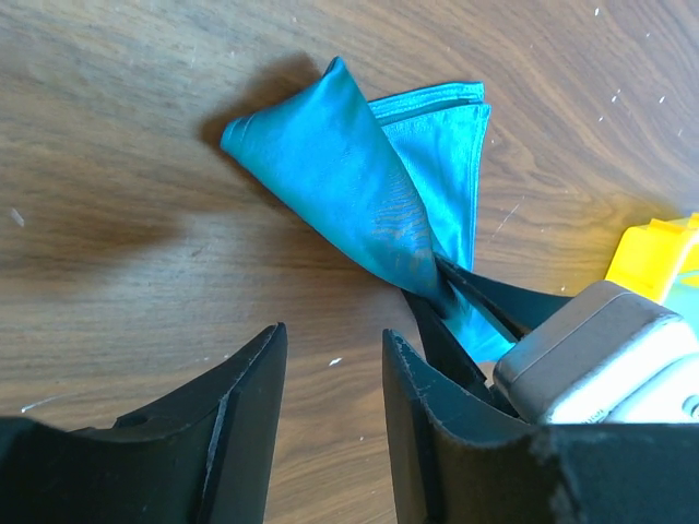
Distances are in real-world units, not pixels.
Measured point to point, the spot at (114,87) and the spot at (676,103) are 0.49 m apart.
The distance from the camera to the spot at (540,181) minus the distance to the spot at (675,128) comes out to -0.12 m.
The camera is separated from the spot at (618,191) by 0.41 m.
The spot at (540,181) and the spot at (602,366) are 0.25 m apart.
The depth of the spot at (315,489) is 0.30 m.
